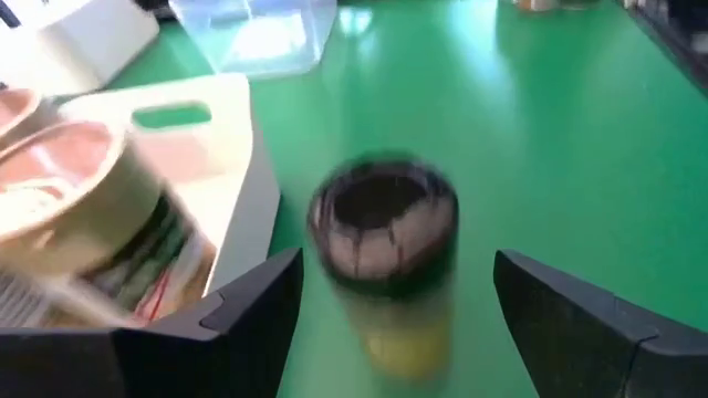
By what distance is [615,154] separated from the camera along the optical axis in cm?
23.7

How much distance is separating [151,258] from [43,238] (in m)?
0.032

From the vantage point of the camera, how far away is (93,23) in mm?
417

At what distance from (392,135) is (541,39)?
7.46 inches

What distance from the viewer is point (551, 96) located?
0.284m

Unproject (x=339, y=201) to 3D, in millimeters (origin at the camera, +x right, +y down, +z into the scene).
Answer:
(-6, 0, 111)

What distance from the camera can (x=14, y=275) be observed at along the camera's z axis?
5.36 inches

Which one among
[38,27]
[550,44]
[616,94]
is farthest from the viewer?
[38,27]

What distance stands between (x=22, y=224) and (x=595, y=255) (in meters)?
0.249

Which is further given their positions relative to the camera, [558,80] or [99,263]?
[558,80]

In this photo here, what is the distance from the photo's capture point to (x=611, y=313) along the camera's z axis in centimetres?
6.5

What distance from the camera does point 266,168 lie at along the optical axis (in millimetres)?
224

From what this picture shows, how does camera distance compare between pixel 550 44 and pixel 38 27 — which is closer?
pixel 550 44

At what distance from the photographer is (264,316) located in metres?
0.076

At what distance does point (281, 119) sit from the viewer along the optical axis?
1.058 ft

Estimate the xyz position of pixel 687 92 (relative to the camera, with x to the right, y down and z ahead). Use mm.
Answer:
(244, -82, 262)

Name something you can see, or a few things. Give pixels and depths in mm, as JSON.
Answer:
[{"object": "jar", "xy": [383, 239], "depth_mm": 101}]

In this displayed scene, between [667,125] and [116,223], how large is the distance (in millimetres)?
327
